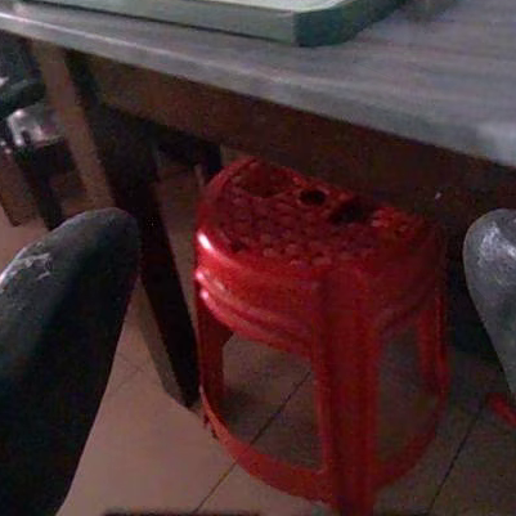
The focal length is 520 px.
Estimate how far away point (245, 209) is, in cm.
61.0
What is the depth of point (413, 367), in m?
0.891
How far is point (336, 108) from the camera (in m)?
0.286
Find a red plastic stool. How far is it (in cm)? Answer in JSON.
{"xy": [312, 270], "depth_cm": 51.7}
